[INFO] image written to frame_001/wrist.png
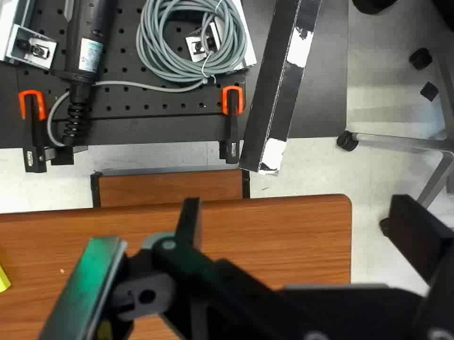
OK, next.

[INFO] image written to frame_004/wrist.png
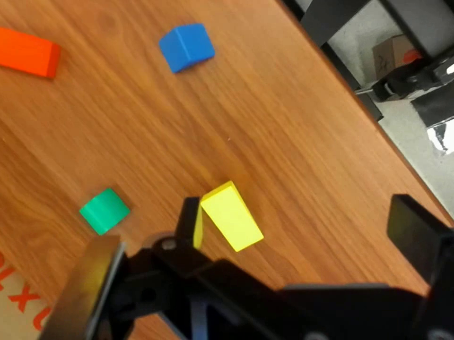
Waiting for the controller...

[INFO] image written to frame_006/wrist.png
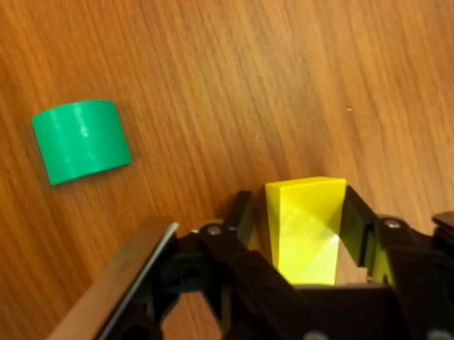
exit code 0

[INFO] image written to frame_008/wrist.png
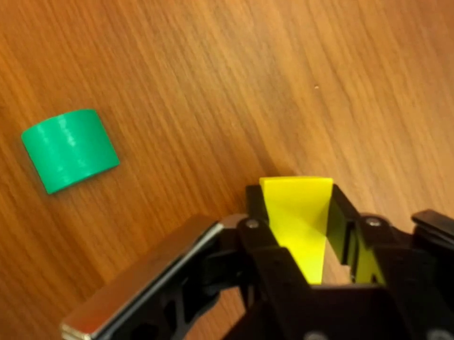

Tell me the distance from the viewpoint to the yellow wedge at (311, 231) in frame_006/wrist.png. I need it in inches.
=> Around 6.2 inches.
